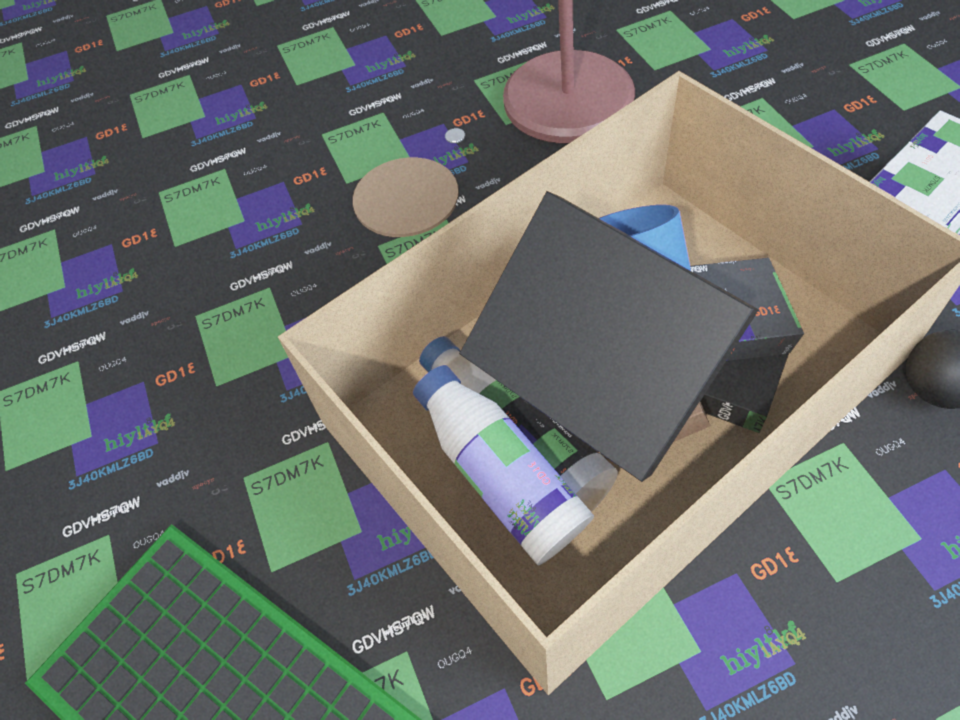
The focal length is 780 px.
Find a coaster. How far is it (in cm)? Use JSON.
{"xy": [405, 197], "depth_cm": 73.3}
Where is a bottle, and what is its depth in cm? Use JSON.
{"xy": [503, 466], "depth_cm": 46.8}
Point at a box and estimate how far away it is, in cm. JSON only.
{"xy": [605, 334], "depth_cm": 45.9}
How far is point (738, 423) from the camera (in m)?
0.573
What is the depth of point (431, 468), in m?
0.578
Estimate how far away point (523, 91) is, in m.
0.782
